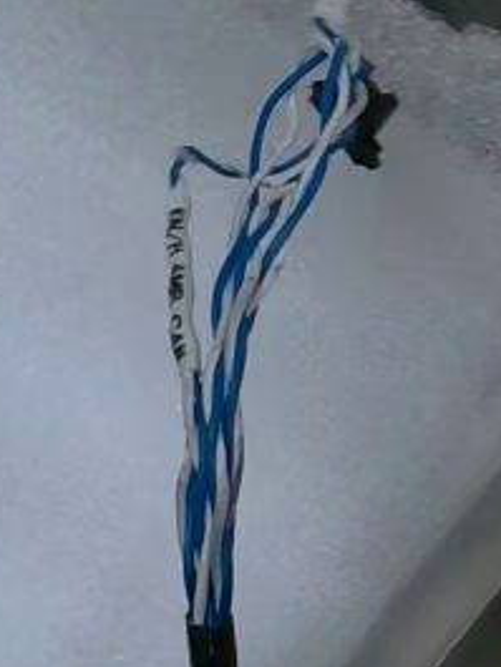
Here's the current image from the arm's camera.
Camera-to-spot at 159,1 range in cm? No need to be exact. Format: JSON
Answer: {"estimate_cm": 17}
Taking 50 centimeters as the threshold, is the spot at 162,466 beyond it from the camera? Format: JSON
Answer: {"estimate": false}
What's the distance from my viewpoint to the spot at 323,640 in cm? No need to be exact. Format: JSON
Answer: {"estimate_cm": 20}
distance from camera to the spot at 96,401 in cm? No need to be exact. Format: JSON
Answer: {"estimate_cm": 19}
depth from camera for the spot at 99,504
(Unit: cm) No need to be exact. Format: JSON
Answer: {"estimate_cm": 20}
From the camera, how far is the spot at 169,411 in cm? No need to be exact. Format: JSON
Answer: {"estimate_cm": 19}
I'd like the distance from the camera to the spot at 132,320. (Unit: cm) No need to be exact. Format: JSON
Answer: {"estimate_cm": 19}
